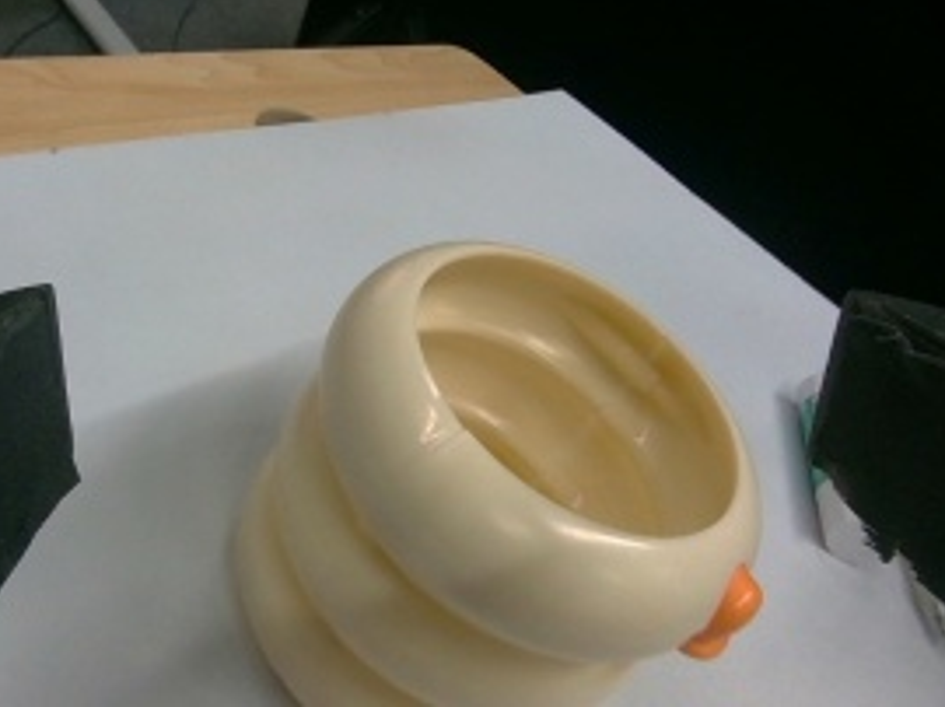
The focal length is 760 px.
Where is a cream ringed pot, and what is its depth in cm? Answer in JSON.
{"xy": [502, 481], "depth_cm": 13.3}
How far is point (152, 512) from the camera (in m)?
0.210
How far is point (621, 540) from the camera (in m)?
0.133
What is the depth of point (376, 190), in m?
0.377
